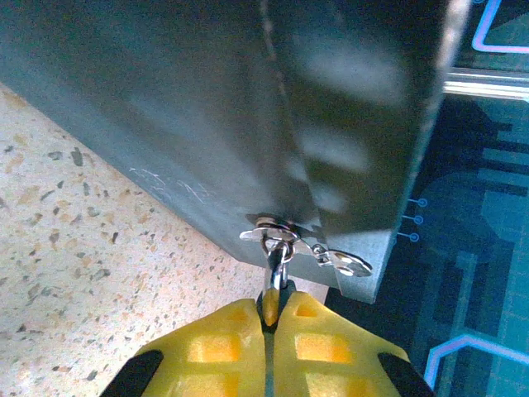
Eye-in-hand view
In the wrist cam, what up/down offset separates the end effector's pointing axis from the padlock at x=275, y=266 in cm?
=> 1.4 cm up.
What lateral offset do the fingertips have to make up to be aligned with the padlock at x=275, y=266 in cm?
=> 0.2 cm to the right.
